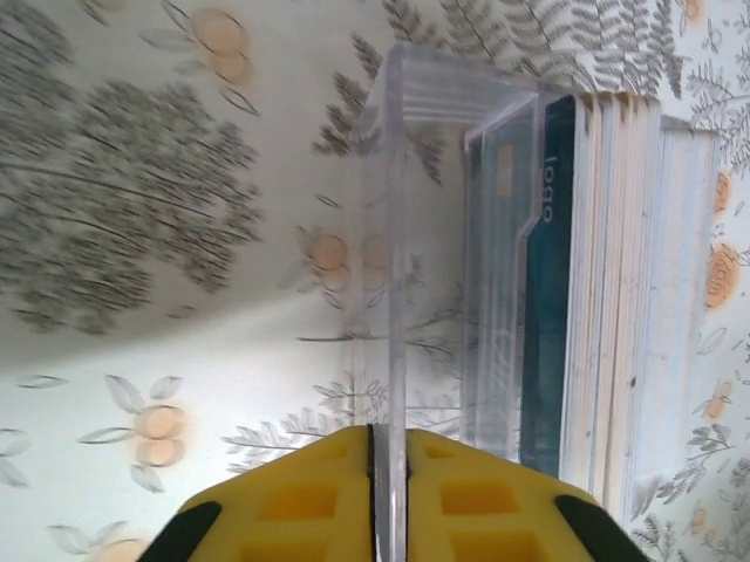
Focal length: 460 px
Prompt: As seen from the wrist camera, should the cards be pushed left or right so that it lines up with the gripper?
Response: left

Prompt: As pictured, is the dark teal credit card to the right or the left of the gripper fingers?
Response: right

Prompt: Moving forward 2in, would the gripper's fingertips stop short of the cards?
Response: no

Prompt: Picture the gripper moving 0.5in forward the way it points: would its fingertips end up short of the dark teal credit card?
Response: yes

